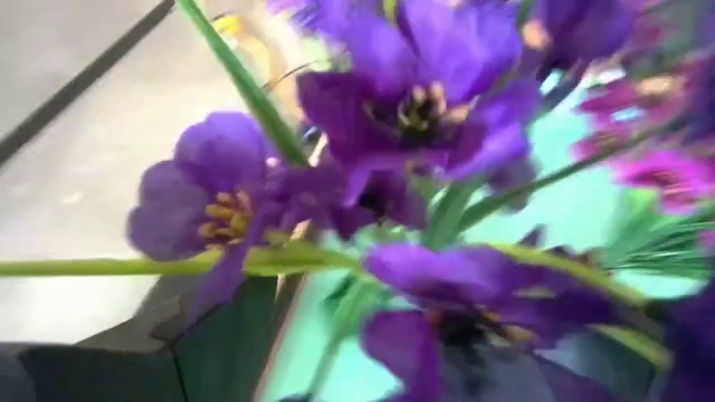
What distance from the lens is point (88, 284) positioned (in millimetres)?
1051

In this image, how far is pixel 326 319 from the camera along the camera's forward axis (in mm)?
346

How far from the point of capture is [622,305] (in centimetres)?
7.0

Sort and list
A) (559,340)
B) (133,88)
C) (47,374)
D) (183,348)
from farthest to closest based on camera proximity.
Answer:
(133,88), (559,340), (183,348), (47,374)

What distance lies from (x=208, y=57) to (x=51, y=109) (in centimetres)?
60.3

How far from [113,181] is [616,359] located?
4.747 feet

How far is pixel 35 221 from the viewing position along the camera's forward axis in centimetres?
109.9

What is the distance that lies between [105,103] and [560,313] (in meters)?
1.66

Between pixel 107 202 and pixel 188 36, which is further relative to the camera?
pixel 188 36

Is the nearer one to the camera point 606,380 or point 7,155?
point 606,380

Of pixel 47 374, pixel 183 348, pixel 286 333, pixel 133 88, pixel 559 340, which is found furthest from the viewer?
pixel 133 88

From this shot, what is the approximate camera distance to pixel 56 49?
140.7 cm

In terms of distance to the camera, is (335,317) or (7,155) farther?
(7,155)

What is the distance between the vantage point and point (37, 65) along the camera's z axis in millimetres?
1358

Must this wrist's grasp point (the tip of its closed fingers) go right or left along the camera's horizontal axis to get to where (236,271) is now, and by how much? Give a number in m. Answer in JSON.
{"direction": "left", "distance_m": 0.040}

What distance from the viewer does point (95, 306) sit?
102.8cm

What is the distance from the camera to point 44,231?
1091mm

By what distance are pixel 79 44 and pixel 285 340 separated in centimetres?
172.5

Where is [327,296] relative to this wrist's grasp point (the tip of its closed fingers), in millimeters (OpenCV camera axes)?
(-42, 71, 246)

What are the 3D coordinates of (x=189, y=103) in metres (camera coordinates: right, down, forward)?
(-0.678, -0.401, 1.422)

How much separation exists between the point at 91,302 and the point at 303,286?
1.00m

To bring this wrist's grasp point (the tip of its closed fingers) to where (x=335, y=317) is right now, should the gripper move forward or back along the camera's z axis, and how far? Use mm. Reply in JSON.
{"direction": "forward", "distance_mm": 237}

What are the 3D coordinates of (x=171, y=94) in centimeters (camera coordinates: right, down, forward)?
(-75.1, -43.7, 142.4)

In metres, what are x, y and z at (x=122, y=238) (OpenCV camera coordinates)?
(-0.751, 0.107, 1.130)

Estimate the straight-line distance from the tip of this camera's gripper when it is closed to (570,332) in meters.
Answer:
0.05

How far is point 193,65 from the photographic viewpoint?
151.8cm

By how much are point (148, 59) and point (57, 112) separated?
39.1 centimetres
